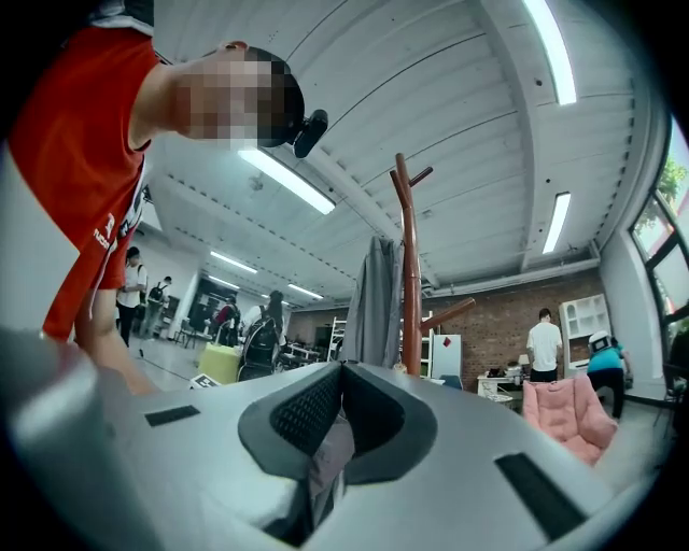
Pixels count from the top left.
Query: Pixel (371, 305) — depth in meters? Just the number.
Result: 0.31
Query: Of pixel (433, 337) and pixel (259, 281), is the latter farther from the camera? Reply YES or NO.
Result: YES
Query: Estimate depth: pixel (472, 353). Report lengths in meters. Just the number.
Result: 2.56
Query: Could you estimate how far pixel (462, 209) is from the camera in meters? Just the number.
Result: 1.77
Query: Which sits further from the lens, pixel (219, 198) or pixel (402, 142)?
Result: pixel (219, 198)
